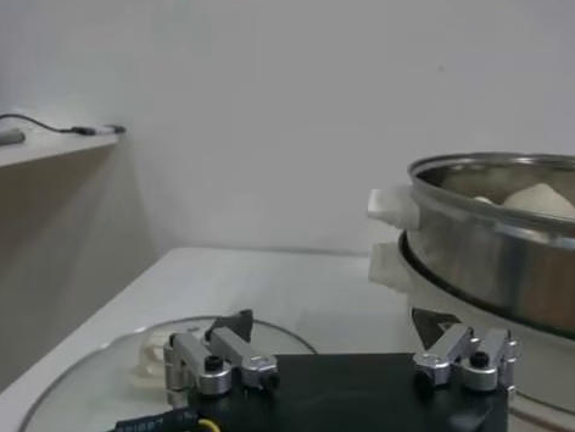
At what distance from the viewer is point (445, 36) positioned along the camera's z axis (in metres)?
0.599

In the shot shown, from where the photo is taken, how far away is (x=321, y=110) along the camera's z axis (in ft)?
2.179

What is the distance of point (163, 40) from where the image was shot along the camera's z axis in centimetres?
67.6

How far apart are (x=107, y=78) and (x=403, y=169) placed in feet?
1.745

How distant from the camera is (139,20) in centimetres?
67.3

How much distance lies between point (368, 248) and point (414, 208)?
15.99 inches

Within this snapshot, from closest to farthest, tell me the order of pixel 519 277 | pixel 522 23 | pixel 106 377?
pixel 519 277 → pixel 106 377 → pixel 522 23

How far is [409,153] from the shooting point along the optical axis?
25.93 inches

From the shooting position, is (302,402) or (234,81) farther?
(234,81)

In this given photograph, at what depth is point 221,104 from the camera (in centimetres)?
69.0

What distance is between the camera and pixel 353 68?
636 mm

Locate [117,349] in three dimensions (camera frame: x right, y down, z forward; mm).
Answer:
(-196, 155, 473)

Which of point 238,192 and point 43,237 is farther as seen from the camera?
point 43,237

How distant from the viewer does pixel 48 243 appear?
2.721 feet

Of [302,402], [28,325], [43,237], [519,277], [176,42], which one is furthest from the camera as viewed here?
[28,325]

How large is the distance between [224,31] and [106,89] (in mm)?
236

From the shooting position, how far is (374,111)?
650 mm

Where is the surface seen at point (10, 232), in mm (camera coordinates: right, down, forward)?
(-556, 33, 836)

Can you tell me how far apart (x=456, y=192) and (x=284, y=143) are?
1.122ft

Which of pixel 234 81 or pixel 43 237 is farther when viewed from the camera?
pixel 43 237

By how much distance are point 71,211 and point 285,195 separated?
42.4 cm

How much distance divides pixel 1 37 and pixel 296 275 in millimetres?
651

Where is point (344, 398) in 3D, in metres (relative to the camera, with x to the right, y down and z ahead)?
(0.021, 0.066, 0.142)
